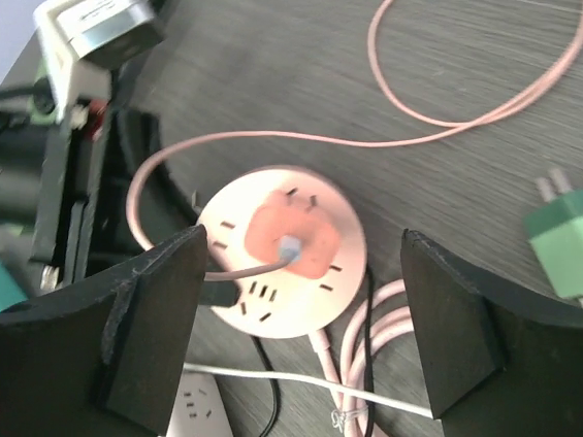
Q: Side of the green plug with respect to the end effector: left or right?
1) right 2) left
A: 1
Q: In this picture, how far from the camera is the green plug?
1) 185 mm 2) 103 mm 3) 58 mm
A: 1
